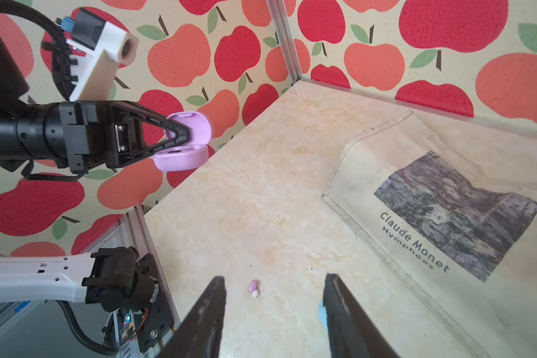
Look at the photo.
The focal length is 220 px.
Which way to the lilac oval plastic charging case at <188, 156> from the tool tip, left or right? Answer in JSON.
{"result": "left"}
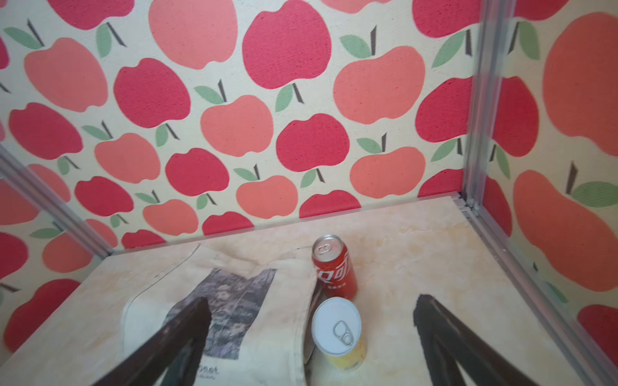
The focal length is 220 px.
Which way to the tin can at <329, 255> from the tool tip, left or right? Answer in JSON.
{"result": "right"}
